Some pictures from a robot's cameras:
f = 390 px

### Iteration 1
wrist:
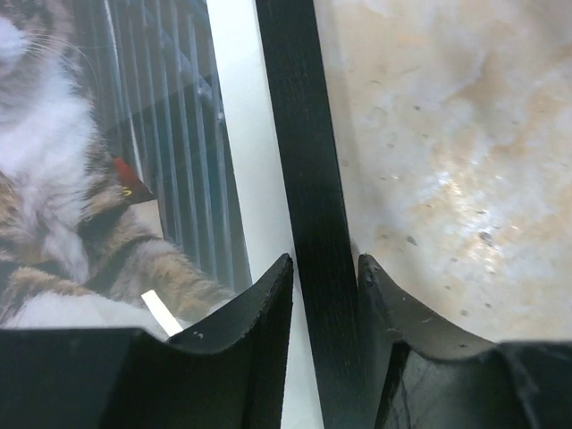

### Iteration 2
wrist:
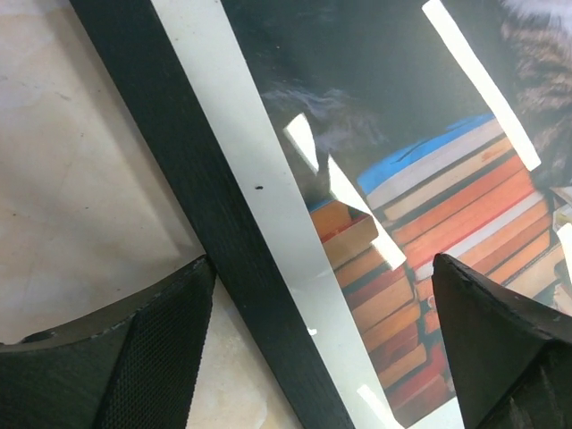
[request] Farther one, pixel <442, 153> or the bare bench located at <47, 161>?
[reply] Comparing the bare bench located at <47, 161> and pixel <442, 153>, the more distant object is pixel <442, 153>.
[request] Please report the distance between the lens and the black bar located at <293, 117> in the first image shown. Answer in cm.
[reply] The camera sees the black bar located at <293, 117> in the first image shown at a depth of 15.1 centimeters.
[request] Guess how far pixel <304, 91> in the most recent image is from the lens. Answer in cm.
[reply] The distance between the lens and pixel <304, 91> in the most recent image is 14.8 centimeters.
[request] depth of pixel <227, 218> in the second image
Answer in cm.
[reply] The camera's distance to pixel <227, 218> in the second image comes out to 15.2 centimeters.
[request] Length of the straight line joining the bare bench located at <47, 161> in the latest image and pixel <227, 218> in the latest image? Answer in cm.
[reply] Measured in 3D, the distance from the bare bench located at <47, 161> in the latest image to pixel <227, 218> in the latest image is 6.0 centimeters.
